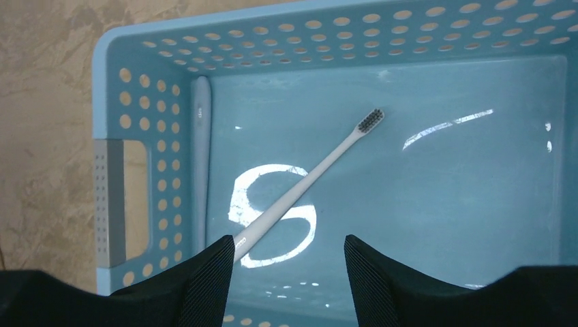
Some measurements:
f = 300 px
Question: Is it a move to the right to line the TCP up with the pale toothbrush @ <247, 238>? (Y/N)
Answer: N

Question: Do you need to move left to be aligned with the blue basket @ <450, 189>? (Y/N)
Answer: N

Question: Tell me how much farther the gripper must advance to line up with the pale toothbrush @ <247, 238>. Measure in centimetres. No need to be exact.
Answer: ~5 cm

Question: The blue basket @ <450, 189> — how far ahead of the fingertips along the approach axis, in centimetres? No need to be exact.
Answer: ~5 cm

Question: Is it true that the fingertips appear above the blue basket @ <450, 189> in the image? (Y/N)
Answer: N

